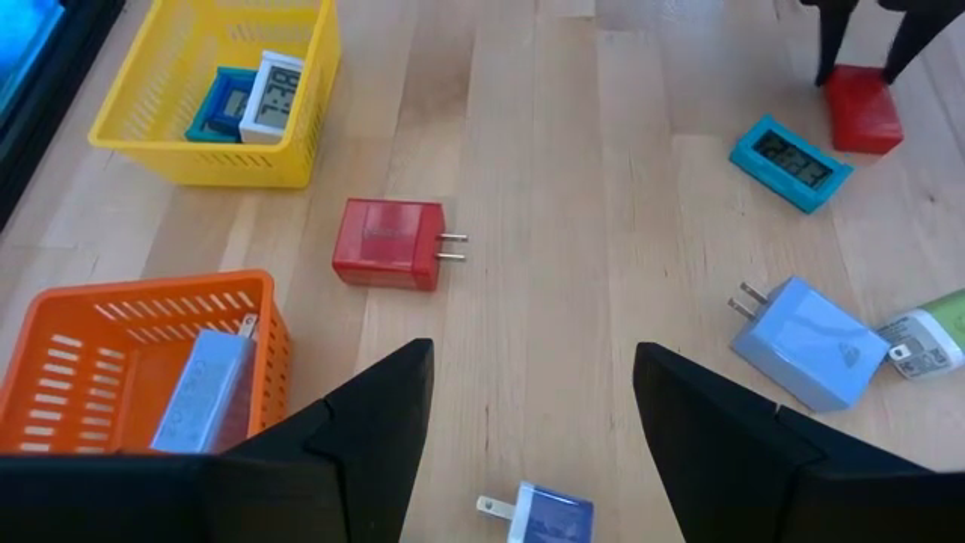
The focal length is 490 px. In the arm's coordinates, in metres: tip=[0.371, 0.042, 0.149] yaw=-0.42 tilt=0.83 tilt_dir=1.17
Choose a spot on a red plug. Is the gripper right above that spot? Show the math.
Red plug: at (389, 243)
Spot straight below the gripper: (513, 455)
Offset right in the image ≈ -0.067 m
Offset up in the image ≈ 0.107 m
Image right, in the arm's axes = (cos(yaw), sin(yaw)) = (cos(-0.42), sin(-0.42)) = (0.913, -0.408)
Image up, in the arm's axes = (-sin(yaw), cos(yaw)) = (0.408, 0.913)
Move = offset right × image right + offset up × image up = -0.067 × (0.913, -0.408) + 0.107 × (0.408, 0.913) = (-0.018, 0.125) m
Target = tip + move = (0.371, 0.042) + (-0.018, 0.125) = (0.353, 0.167) m
Length of the move = √((-0.018)² + 0.125²) = 0.126 m
Lined up (within 0.02 m)? 0.126 ≥ 0.02, so no
